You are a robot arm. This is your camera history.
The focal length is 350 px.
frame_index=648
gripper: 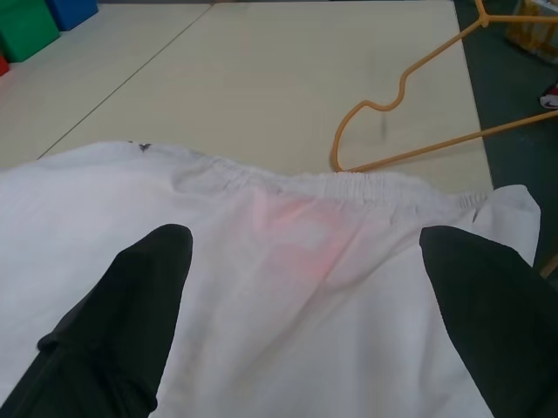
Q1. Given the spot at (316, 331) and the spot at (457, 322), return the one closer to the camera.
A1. spot at (457, 322)

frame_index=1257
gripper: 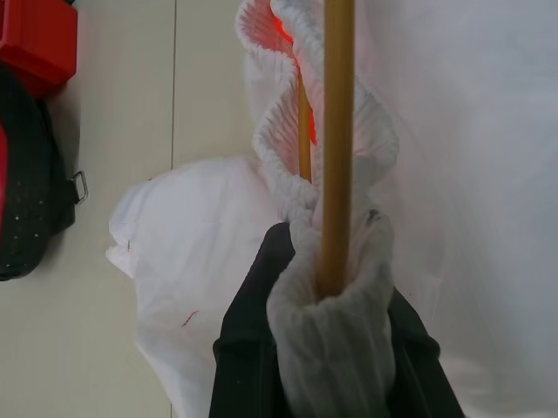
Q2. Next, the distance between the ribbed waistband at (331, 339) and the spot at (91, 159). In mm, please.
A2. 383

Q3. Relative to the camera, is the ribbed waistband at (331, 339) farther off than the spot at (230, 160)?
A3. Nope.

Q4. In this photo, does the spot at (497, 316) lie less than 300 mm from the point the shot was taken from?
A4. Yep.

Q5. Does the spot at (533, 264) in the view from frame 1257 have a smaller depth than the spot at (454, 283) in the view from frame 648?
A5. Nope.

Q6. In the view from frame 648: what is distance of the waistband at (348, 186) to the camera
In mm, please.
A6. 245

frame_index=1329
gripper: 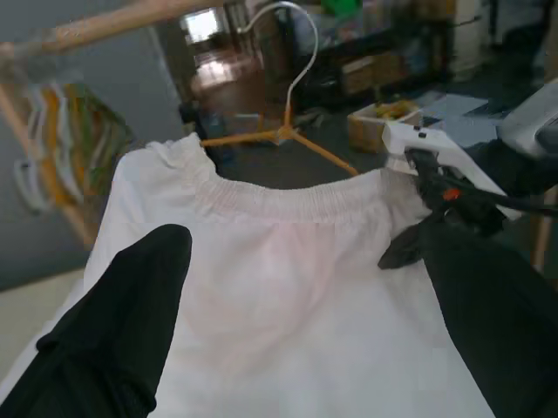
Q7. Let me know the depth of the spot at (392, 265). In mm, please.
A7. 311

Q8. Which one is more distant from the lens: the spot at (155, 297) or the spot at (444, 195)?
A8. spot at (444, 195)

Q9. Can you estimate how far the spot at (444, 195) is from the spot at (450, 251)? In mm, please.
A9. 193

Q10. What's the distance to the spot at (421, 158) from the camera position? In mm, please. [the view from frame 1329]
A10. 266

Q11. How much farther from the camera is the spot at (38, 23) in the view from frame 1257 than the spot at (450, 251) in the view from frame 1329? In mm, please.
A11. 326

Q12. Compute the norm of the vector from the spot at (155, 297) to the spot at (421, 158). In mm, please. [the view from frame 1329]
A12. 242

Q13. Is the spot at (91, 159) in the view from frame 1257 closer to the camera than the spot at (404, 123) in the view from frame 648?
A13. Nope.

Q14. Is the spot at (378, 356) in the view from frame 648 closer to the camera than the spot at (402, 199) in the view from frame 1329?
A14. Yep.

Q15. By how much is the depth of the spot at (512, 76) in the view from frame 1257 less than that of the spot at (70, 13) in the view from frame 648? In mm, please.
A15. 453

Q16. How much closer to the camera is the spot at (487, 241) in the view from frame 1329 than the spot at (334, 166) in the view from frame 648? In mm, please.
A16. 186

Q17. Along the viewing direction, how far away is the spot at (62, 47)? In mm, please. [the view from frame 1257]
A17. 433

